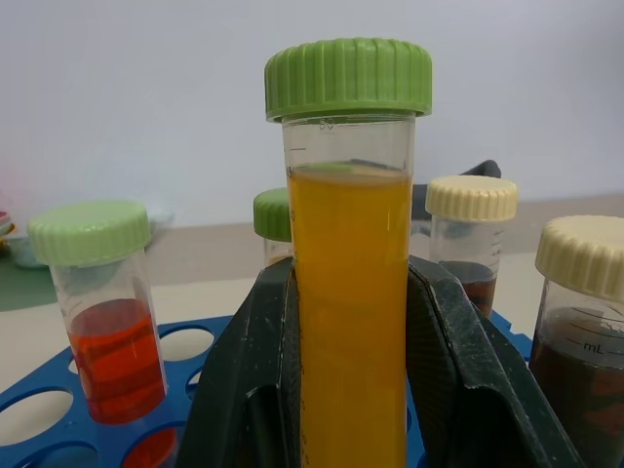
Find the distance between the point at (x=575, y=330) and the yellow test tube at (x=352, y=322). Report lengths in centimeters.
6.0 centimeters

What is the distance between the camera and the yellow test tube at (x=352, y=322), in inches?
3.1 inches

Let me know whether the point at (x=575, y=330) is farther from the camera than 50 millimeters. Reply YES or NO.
YES

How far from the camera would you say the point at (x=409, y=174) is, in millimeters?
81 millimeters

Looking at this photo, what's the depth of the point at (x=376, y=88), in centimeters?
6.9 centimeters

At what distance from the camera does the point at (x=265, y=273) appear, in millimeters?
88 millimeters

